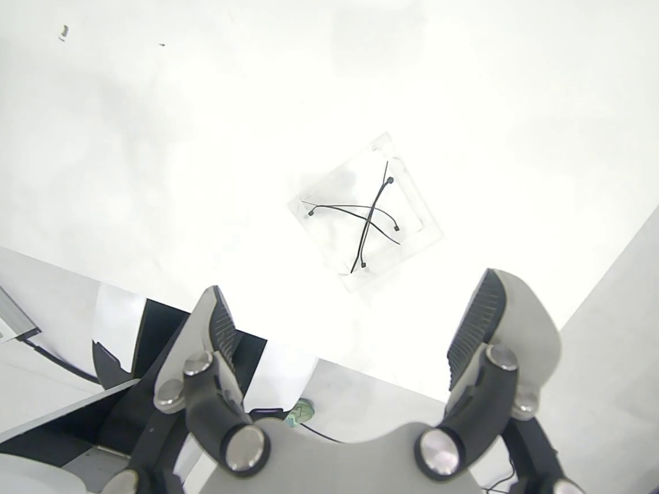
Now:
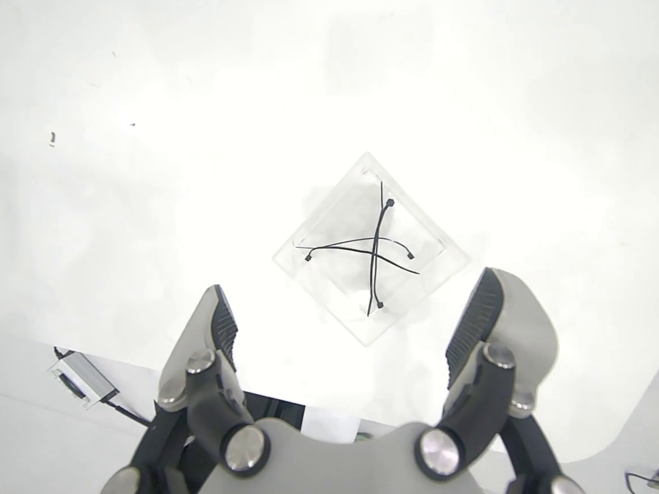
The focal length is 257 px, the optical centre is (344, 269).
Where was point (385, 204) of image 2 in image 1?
[386, 181]
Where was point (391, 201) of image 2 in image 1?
[391, 179]
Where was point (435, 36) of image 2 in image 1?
[455, 50]
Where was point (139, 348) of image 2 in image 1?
[123, 270]
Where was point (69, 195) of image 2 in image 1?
[72, 98]
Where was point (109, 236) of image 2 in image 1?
[110, 151]
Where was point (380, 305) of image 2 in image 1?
[363, 265]
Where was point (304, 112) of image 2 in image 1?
[335, 81]
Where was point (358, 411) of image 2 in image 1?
[325, 353]
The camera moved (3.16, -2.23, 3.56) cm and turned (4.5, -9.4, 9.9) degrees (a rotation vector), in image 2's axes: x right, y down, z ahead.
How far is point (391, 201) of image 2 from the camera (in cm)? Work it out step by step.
In image 1: (391, 179)
Lens distortion: small
With the camera's turn undone = (391, 179) rotated by (-4.5, 9.4, -9.9) degrees = (419, 188)
Parallax in x = 419 − 391 = 28 px
Pixels from centre = 419 − 344 = 75 px
Depth = (focal length × move right − pixels from centre × move ahead) ÷ parallax = (257 × 3.16 − 75 × 3.56) ÷ 28 = (812.12 − 267) ÷ 28 = 545.12 ÷ 28 = 19.5 cm
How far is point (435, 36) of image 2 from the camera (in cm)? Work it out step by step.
In image 1: (455, 50)
Lens distortion: small
With the camera's turn undone = (455, 50) rotated by (-4.5, 9.4, -9.9) degrees = (460, 49)
Parallax in x = 460 − 435 = 25 px
Pixels from centre = 460 − 344 = 116 px
Depth = (focal length × move right − pixels from centre × move ahead) ÷ parallax = (257 × 3.16 − 116 × 3.56) ÷ 25 = (812.12 − 412.96) ÷ 25 = 399.16 ÷ 25 = 16.0 cm
